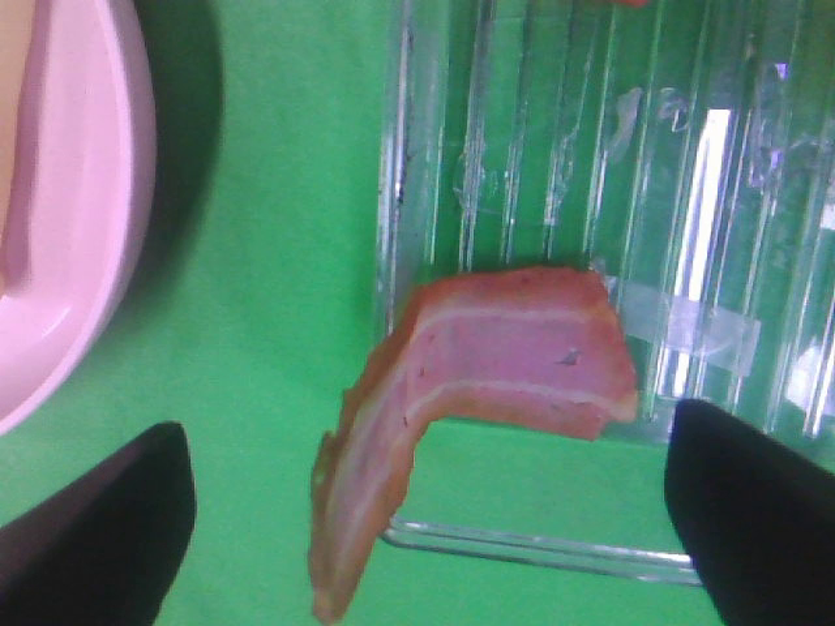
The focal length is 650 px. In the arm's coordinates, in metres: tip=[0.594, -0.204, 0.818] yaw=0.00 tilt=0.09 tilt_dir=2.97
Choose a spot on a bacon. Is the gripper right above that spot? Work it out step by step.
Bacon: at (508, 365)
Going straight down, the gripper lands at: (432, 341)
Gap right in the image ≈ 0.021 m
Gap up in the image ≈ -0.012 m
Image right, in the arm's axes = (cos(yaw), sin(yaw)) = (cos(0.00), sin(0.00)) = (1.000, 0.000)
Image up, in the arm's axes = (-sin(yaw), cos(yaw)) = (0.000, 1.000)
Move = gap right · image right + gap up · image up = 0.021 · (1.000, 0.000) + (-0.012) · (0.000, 1.000) = (0.021, -0.012) m
Target = tip + move = (0.594, -0.204) + (0.021, -0.012) = (0.615, -0.216) m
Distance to move = √(0.021² + (-0.012)²) = 0.024 m
Lined up (within 0.02 m)? 0.024 ≥ 0.02, so no
